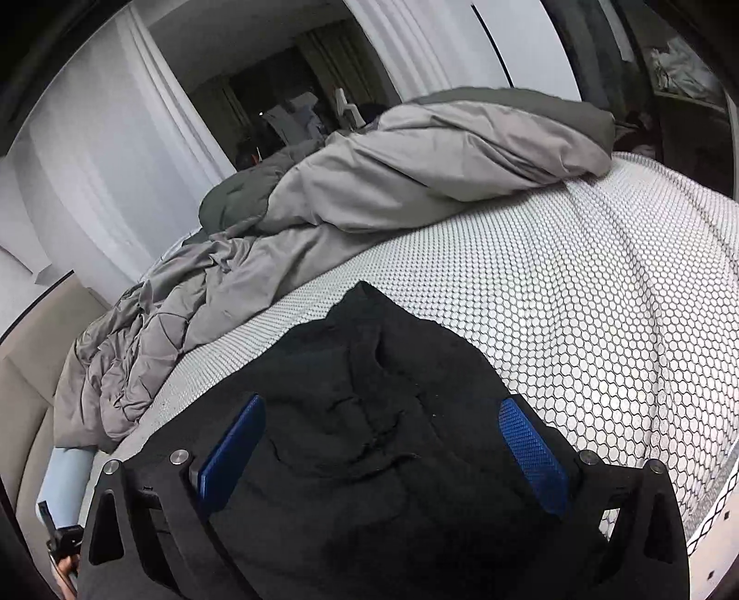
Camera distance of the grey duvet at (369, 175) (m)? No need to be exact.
Its depth is about 0.42m.
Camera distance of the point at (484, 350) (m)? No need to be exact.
Its depth is about 0.24m.
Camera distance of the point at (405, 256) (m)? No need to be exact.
Its depth is about 0.43m.
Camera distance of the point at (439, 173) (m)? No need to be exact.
Its depth is about 0.38m.
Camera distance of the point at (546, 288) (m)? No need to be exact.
Its depth is about 0.25m.
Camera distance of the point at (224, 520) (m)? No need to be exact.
Its depth is about 0.18m.
